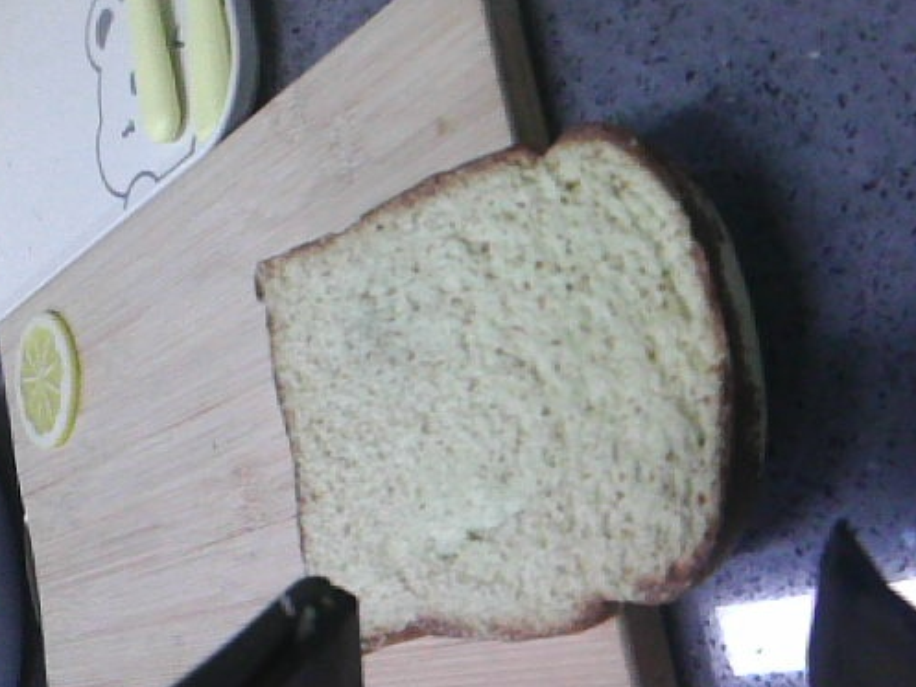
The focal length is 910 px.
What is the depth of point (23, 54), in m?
0.44
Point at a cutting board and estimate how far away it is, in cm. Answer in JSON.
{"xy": [181, 522], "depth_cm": 33.3}
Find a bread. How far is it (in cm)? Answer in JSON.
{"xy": [502, 391], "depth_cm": 20.8}
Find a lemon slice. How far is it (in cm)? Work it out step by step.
Location: (48, 382)
Edge pixels: (49, 312), (49, 448)
Span in the image = 448 − 312 = 136 px
Actual span ≈ 5.9 cm
Depth = focal length × actual span / span in the image = 910 × 5.9 / 136 = 39.5 cm
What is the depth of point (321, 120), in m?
0.28
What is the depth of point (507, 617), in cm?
20.8
